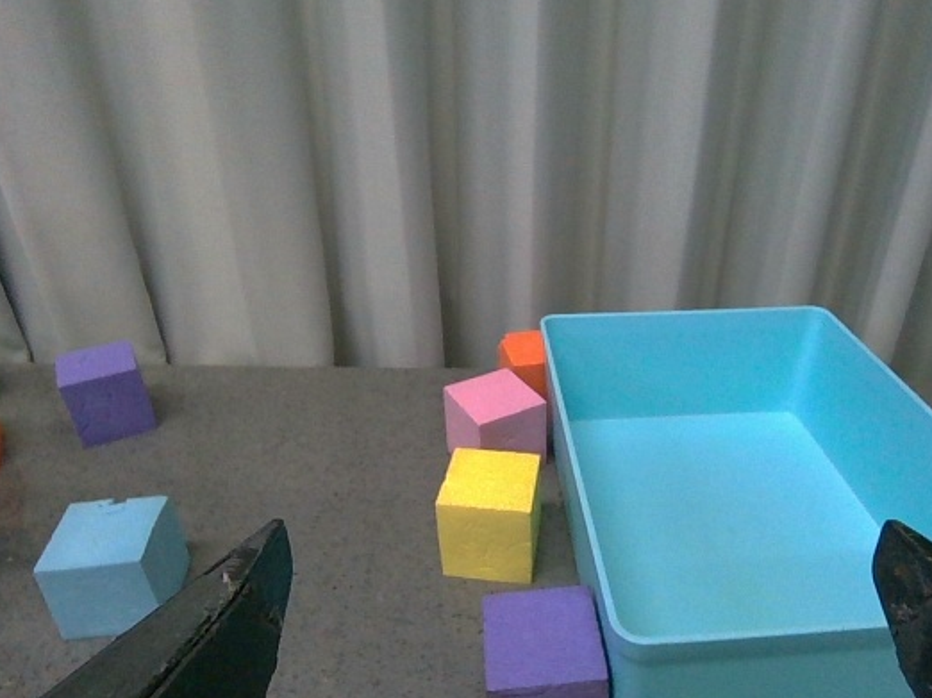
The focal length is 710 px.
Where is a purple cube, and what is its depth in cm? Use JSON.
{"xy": [547, 670], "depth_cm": 33.7}
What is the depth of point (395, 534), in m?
0.505
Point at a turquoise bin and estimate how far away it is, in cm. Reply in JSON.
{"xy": [741, 447], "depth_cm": 59.4}
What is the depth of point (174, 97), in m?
0.589
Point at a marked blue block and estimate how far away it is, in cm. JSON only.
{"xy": [113, 559], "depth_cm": 40.2}
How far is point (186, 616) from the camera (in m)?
0.077
